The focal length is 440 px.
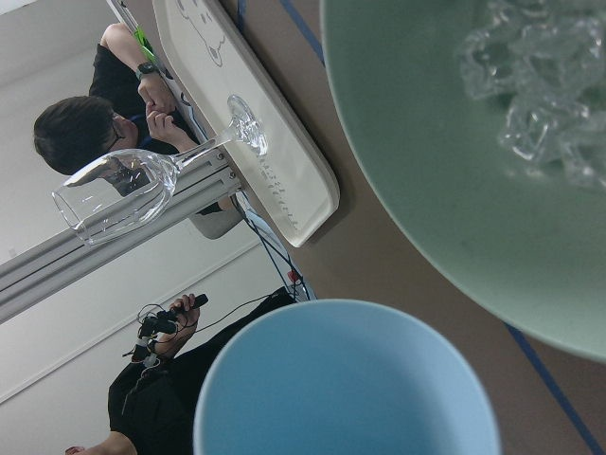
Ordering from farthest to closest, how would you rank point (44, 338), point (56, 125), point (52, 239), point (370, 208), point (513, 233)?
point (44, 338) → point (56, 125) → point (52, 239) → point (370, 208) → point (513, 233)

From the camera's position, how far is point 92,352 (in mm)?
2290

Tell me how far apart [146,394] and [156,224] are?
0.690 metres

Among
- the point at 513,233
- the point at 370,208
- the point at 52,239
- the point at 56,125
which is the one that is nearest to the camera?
the point at 513,233

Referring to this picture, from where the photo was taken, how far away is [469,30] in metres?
0.146

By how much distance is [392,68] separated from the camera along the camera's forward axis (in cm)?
15.7

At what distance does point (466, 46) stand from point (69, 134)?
1.228 metres

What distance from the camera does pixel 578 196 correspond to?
5.74 inches

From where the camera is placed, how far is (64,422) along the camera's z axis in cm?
220.0

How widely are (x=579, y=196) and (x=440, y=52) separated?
6.7cm

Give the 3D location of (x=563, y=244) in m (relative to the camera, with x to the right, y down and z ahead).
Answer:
(0.087, 0.005, 0.146)

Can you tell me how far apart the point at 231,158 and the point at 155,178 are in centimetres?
19.9

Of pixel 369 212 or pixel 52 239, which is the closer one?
pixel 369 212

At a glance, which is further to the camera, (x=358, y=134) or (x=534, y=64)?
(x=358, y=134)

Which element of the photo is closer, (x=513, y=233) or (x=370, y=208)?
(x=513, y=233)

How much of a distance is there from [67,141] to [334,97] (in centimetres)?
120.1

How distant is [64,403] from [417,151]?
2.563 metres

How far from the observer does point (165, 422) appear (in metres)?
1.105

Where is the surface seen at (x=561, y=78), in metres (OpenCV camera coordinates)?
(0.077, -0.045, 0.131)

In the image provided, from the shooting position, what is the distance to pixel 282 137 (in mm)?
397

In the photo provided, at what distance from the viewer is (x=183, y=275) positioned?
8.097ft

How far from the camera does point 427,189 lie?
0.171 metres

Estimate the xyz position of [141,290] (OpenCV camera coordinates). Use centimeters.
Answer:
(-88.4, 33.0, 240.5)
